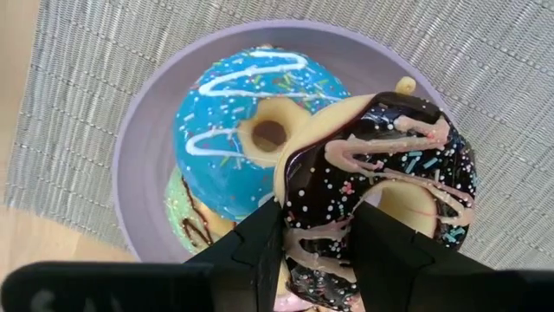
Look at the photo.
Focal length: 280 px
pixel (79, 93) camera distance: 7 inches
farther from viewpoint pixel (447, 130) vs pixel (499, 77): pixel (499, 77)
nearer to lens (pixel (144, 266) / pixel (411, 189)): pixel (144, 266)
depth of pixel (448, 34): 6 inches
viewer distance to pixel (421, 169): 3 inches
